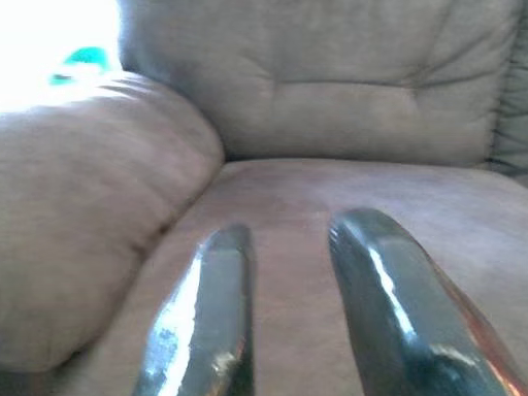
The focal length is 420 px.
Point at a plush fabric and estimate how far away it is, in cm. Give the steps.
Pixel: (358, 78)
Edge pixels: (163, 81), (499, 81)
Size in pixels = 499 - 163 = 336 px
Actual size ~ 53.3 cm
Distance from the camera = focal length * actual size / size in pixels = 420 * 53.3 / 336 = 66.6 cm
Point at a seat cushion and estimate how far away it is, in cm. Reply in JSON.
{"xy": [496, 236], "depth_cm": 41.2}
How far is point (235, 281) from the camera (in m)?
0.067
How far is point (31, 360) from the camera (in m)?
0.283
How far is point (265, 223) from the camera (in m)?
0.443
